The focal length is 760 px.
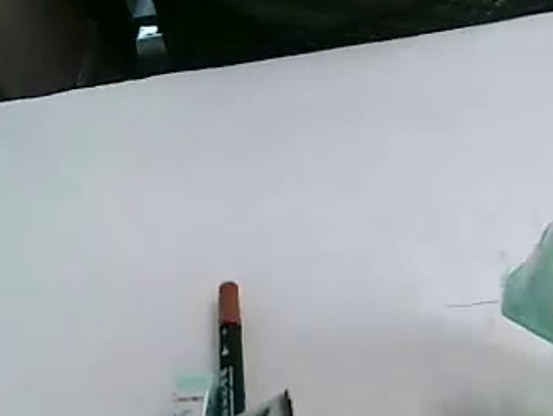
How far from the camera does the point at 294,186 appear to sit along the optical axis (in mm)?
406

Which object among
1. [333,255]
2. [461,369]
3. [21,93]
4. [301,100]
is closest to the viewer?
[461,369]

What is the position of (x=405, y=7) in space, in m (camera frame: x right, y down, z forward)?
(0.122, -0.187, 0.720)

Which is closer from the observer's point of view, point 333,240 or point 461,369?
point 461,369

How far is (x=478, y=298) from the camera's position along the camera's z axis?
328mm

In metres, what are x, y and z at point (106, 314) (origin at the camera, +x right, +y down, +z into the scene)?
(-0.079, 0.050, 0.361)

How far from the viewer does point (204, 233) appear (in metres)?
0.390

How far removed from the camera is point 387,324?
12.85 inches

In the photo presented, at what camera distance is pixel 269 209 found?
395 millimetres

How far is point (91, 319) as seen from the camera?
36.0 centimetres

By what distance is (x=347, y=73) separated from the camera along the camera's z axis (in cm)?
47.8

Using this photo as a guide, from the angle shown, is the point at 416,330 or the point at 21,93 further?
the point at 21,93

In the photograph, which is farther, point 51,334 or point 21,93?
point 21,93

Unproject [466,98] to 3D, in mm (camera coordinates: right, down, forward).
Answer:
(110, -63, 437)

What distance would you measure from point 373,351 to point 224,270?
0.294ft

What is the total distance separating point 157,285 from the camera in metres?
0.369

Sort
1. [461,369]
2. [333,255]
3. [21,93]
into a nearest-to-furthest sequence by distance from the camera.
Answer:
[461,369] → [333,255] → [21,93]

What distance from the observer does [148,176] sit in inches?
17.06

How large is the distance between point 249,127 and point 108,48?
94.6 cm

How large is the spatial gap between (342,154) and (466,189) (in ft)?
0.242

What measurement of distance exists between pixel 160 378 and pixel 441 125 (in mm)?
209

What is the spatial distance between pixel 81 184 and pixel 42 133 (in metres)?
0.065

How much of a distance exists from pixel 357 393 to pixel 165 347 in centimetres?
9.1
